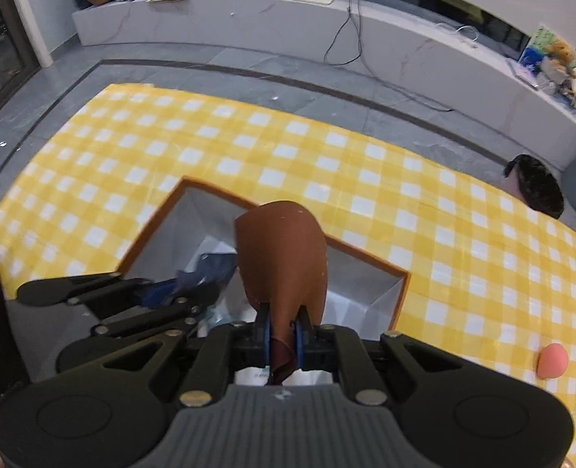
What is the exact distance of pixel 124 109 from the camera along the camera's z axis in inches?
18.15

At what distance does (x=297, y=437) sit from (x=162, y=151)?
1.446ft

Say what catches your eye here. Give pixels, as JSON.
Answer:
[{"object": "small pink ball", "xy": [553, 360]}]

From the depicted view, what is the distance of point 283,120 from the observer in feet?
1.47

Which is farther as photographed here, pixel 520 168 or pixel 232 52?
pixel 232 52

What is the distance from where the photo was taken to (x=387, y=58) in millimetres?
1080

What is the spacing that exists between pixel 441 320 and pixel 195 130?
435 mm

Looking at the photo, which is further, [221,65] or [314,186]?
[221,65]

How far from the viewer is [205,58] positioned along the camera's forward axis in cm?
125.7

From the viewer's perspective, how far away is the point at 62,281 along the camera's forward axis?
157mm

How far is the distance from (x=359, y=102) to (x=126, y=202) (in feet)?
3.35

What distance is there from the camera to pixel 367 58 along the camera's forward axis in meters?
1.11

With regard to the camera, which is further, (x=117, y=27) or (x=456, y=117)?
(x=117, y=27)

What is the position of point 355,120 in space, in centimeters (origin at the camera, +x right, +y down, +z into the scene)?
(25.3, -42.9, 105.4)

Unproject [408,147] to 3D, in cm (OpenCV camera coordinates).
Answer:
(44.1, -31.9, 100.4)

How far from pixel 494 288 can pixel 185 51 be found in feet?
5.38

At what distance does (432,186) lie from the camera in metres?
0.40

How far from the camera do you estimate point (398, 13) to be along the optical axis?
1005mm
